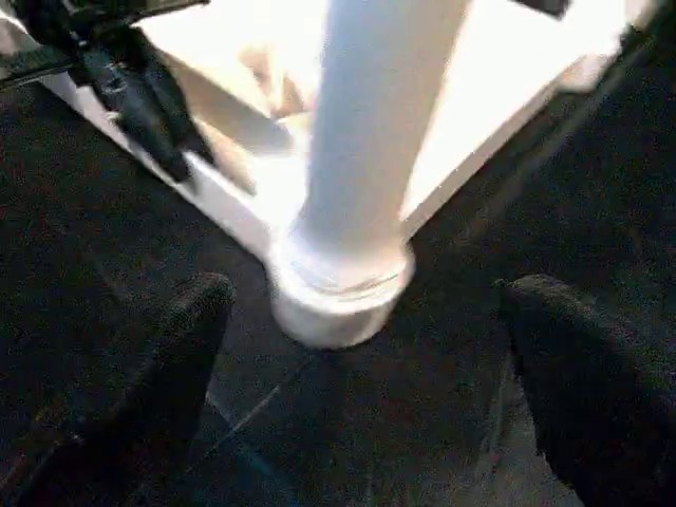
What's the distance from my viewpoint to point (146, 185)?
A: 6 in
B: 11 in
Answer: B
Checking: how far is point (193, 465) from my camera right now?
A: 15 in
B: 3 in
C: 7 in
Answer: C
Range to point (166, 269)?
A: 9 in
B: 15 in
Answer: A
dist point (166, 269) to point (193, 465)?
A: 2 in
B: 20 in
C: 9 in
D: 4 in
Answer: D
